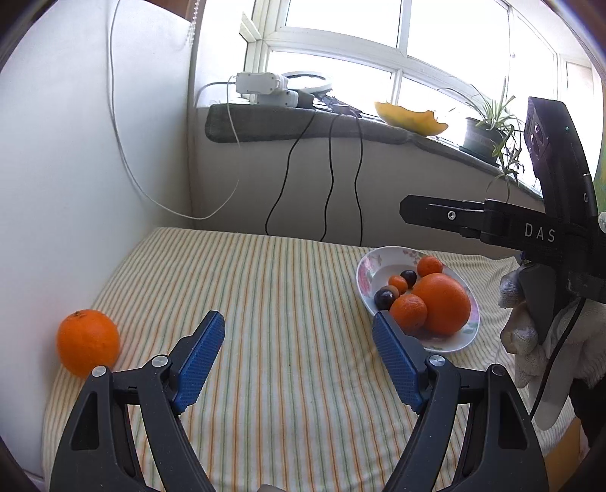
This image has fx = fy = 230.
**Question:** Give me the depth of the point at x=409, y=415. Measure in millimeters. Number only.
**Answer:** 154

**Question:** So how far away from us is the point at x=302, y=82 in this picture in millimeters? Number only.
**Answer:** 725

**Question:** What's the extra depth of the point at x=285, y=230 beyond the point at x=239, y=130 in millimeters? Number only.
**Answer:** 114

